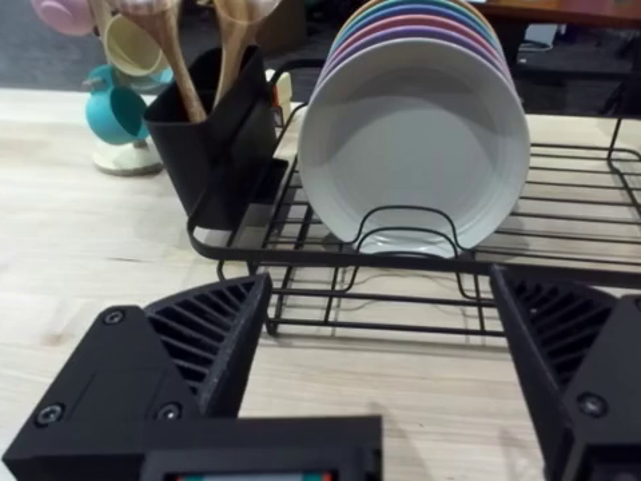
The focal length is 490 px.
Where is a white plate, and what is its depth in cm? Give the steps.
Position in the image: (414, 132)
Opposite edges: (301, 135), (529, 147)
Size in the image = √((529 - 301)² + (147 - 135)²) = 228 px
True size ≈ 17.1 cm
Depth = focal length · true size / size in the image = 490 · 17.1 / 228 = 36.8 cm
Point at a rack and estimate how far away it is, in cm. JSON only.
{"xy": [598, 231], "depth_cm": 44.8}
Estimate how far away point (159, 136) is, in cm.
33.7
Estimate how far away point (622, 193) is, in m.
0.50
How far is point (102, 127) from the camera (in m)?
0.46
